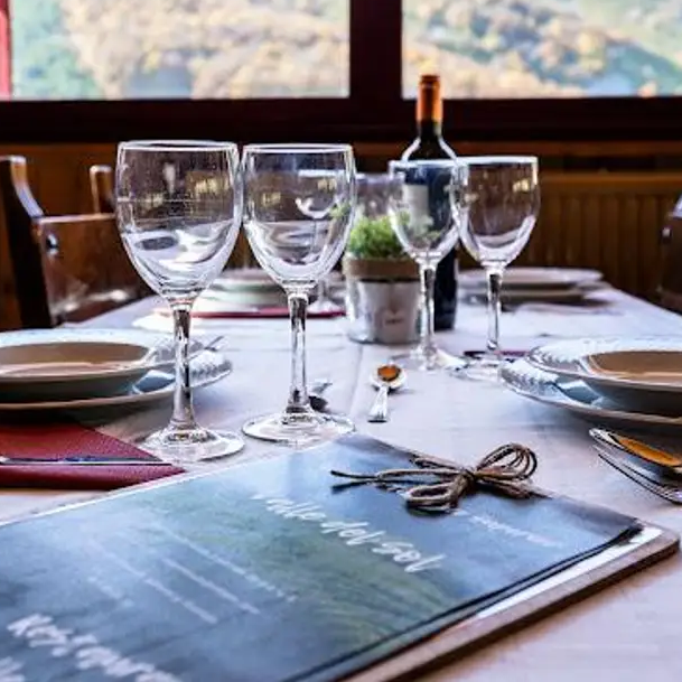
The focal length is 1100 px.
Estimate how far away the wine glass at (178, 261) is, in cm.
67.9
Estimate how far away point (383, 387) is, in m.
0.88
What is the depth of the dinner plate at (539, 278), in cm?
168.3
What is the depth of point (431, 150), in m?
1.28
